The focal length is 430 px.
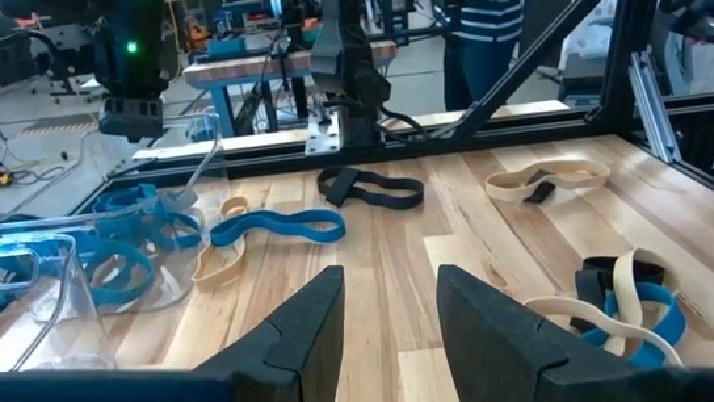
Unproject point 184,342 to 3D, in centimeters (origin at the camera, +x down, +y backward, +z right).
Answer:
(11.3, -33.5, -13.8)

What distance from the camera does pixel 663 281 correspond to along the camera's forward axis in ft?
1.037

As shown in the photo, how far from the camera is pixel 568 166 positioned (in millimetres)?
506

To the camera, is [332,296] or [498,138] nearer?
[332,296]

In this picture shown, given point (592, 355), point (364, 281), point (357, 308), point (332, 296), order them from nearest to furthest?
point (592, 355) < point (332, 296) < point (357, 308) < point (364, 281)

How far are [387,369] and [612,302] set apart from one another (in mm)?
168

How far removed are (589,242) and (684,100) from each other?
41.0 centimetres

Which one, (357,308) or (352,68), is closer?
(357,308)

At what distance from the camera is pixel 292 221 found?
0.463 m

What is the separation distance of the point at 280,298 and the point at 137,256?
15.3 cm

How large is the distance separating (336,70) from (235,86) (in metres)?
1.232

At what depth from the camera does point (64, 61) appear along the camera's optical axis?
1.269 feet

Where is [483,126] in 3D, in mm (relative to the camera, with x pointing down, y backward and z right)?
(-109, -630, 187)

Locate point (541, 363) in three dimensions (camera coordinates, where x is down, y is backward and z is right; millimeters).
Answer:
(23, -60, 26)

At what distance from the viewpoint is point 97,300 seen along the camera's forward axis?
1.239ft

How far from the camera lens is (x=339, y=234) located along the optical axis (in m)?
0.438

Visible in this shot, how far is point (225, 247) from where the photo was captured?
439mm

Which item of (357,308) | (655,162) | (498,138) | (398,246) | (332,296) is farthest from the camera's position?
(498,138)

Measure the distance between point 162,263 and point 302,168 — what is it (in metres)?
0.241

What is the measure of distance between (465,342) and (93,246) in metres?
0.409

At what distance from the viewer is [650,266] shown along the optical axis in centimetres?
31.9

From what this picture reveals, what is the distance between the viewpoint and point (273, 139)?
2.321 feet
